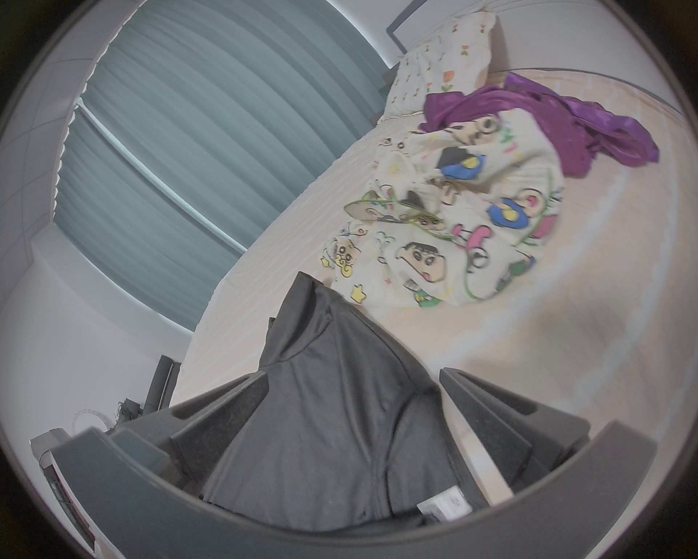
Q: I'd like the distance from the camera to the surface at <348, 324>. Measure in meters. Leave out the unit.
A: 0.189
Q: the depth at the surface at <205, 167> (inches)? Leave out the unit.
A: 40.3
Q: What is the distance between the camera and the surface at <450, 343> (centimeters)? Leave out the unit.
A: 13.3
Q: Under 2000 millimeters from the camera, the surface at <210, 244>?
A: Yes
